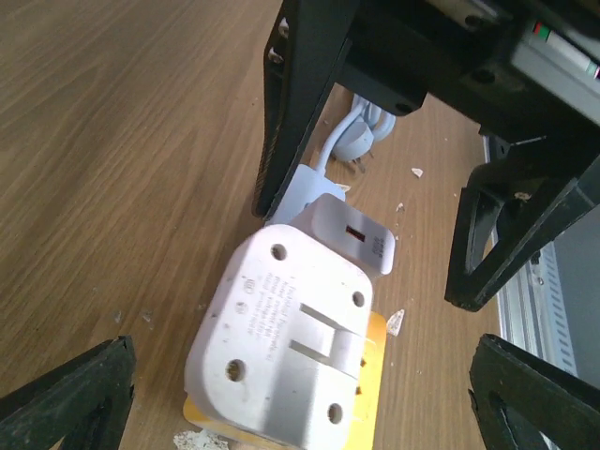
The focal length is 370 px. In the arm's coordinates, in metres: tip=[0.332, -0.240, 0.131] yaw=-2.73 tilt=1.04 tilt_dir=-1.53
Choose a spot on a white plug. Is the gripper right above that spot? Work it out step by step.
White plug: pixel (338, 225)
Spot straight below the gripper: (274, 367)
Error right in the image ≈ 0.048 m
Error up in the image ≈ 0.073 m
Image right, in the arm's axes = (cos(yaw), sin(yaw)) = (cos(-2.73), sin(-2.73)) = (-0.916, -0.400)
Image up, in the arm's axes = (-sin(yaw), cos(yaw)) = (0.400, -0.916)
Move = error right · image right + error up · image up = 0.048 · (-0.916, -0.400) + 0.073 · (0.400, -0.916) = (-0.015, -0.086) m
Goal = tip + move = (0.332, -0.240) + (-0.015, -0.086) = (0.317, -0.326) m
Distance to move = √((-0.015)² + (-0.086)²) = 0.087 m
Lined up (within 0.02 m)? 0.087 ≥ 0.02, so no
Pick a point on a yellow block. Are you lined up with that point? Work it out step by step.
Yellow block: pixel (369, 382)
Spot straight below the gripper: (274, 367)
Error right in the image ≈ 0.052 m
Error up in the image ≈ 0.000 m
Image right, in the arm's axes = (cos(yaw), sin(yaw)) = (cos(-2.73), sin(-2.73)) = (-0.916, -0.400)
Image up, in the arm's axes = (-sin(yaw), cos(yaw)) = (0.400, -0.916)
Move = error right · image right + error up · image up = 0.052 · (-0.916, -0.400) + 0.000 · (0.400, -0.916) = (-0.048, -0.021) m
Goal = tip + move = (0.332, -0.240) + (-0.048, -0.021) = (0.284, -0.261) m
Distance to move = √((-0.048)² + (-0.021)²) = 0.052 m
Lined up (within 0.02 m)? 0.052 ≥ 0.02, so no
